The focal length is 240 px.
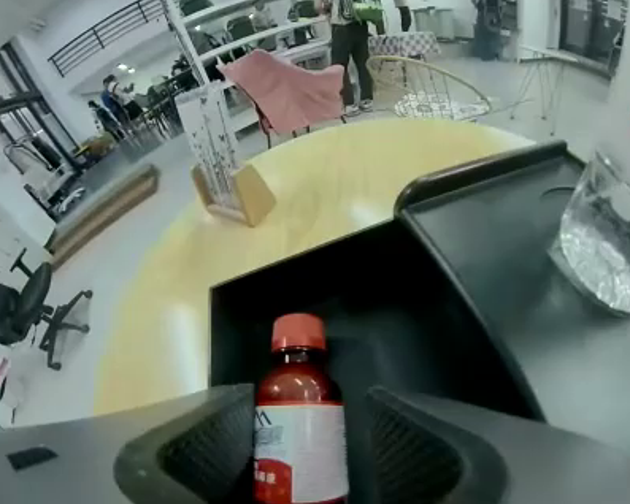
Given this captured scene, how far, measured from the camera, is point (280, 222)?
25.5cm

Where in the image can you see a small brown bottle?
(302, 403)

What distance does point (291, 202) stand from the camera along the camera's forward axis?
274mm

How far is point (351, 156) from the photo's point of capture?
1.008 feet

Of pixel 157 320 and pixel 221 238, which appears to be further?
pixel 221 238

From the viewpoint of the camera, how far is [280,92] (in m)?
1.396

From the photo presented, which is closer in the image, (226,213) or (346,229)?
(346,229)

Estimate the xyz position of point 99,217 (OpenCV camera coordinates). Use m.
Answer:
(-2.492, -0.443, 2.189)

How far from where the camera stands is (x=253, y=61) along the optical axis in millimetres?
1211

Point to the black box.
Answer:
(424,294)

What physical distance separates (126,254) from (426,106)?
2.390m

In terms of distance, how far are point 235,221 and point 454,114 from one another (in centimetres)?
104.2

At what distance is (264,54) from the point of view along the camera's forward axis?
1166 mm

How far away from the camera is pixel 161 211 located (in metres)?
2.047

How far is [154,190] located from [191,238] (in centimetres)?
278.4

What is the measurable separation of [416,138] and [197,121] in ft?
0.887

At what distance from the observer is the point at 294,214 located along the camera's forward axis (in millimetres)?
258

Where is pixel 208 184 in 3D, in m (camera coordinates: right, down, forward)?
(-0.131, -0.085, 0.277)

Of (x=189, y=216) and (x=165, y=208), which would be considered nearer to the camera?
(x=189, y=216)
